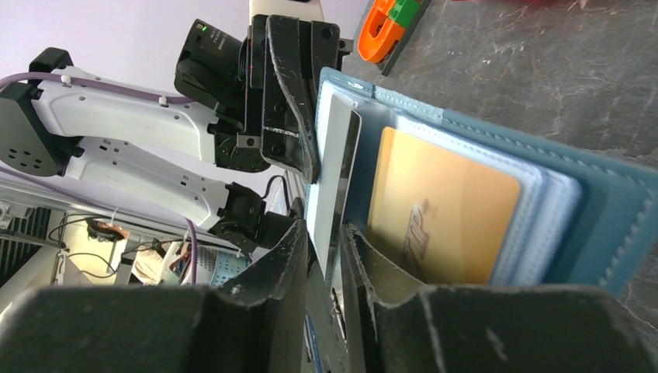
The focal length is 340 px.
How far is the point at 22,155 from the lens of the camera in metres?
0.371

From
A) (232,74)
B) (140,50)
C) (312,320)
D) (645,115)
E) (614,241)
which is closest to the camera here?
(614,241)

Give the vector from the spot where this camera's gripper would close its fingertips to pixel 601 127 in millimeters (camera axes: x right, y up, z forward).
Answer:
(148, 49, 28)

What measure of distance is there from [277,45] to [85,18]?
0.640 meters

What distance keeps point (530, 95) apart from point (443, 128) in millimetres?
166

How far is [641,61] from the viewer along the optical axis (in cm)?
17.0

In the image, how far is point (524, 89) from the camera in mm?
233

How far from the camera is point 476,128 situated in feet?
0.317

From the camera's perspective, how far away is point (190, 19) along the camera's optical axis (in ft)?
2.204

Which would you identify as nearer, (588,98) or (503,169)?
(503,169)

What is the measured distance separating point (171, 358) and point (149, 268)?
996 millimetres

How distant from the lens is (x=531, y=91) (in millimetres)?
227

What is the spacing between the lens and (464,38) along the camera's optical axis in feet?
1.043

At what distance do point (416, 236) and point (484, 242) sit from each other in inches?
1.12

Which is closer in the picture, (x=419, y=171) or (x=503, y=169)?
(x=503, y=169)

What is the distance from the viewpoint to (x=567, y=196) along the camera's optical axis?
7.4 cm

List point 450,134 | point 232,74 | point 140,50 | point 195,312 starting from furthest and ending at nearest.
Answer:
point 140,50 > point 232,74 > point 450,134 > point 195,312

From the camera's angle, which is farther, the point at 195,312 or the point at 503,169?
the point at 503,169

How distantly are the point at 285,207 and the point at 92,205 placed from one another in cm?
47.4

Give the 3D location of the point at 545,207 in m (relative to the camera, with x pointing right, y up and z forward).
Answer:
(0.051, -0.005, 0.077)

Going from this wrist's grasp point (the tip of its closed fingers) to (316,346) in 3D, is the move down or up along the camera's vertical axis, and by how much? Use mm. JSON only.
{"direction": "down", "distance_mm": 172}

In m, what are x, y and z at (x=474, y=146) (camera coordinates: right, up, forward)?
(0.041, 0.011, 0.092)

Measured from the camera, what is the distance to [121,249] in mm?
860

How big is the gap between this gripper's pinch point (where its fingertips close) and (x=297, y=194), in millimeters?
536

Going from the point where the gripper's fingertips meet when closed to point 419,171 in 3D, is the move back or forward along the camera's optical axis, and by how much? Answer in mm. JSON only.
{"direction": "back", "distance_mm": 38}

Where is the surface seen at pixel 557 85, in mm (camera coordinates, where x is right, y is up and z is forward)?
(145, 64, 210)

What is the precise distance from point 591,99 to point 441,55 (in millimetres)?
184
